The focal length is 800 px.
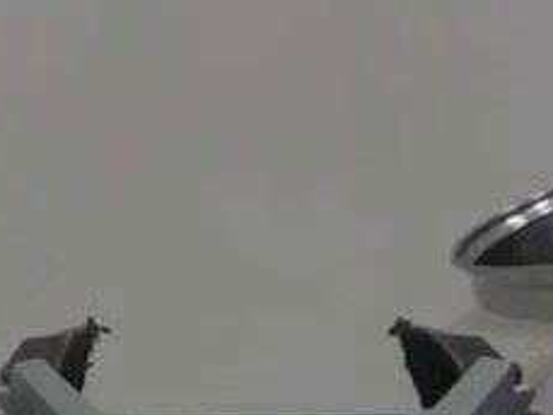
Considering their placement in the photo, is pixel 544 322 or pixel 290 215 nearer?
pixel 544 322

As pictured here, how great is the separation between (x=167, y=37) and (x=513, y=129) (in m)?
0.28

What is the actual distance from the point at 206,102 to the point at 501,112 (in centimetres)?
22.8

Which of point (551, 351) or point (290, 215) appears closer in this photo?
point (551, 351)

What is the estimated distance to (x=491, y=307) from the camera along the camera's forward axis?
0.34 m

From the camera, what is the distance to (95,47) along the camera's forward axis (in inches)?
22.75

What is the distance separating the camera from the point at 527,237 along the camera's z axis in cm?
43.7

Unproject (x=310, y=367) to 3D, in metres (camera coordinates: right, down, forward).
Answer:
(0.024, 0.121, 0.618)

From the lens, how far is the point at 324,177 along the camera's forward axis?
0.61 metres

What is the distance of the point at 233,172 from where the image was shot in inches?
23.55

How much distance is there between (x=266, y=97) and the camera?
59.7 cm

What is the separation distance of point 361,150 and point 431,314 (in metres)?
0.14

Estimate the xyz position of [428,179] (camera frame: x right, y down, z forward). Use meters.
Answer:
(0.114, -0.022, 0.620)

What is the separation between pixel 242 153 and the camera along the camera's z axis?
0.60m

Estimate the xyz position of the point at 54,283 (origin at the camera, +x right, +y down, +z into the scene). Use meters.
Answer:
(-0.167, 0.056, 0.588)

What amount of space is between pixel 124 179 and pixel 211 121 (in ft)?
0.26

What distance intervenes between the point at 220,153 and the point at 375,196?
122 mm

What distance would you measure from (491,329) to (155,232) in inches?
12.42

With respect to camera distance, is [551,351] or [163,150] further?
[163,150]

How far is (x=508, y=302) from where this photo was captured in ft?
1.06

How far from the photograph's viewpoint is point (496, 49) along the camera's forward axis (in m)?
0.62
